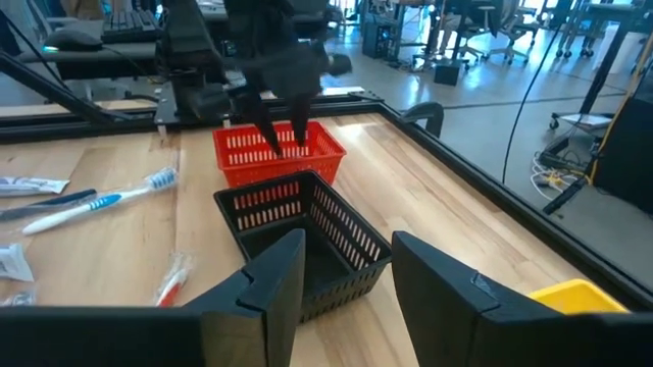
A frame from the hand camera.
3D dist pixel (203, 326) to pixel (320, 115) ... 0.64 meters.
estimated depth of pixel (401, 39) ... 4.67 meters.
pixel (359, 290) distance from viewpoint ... 0.28 meters.
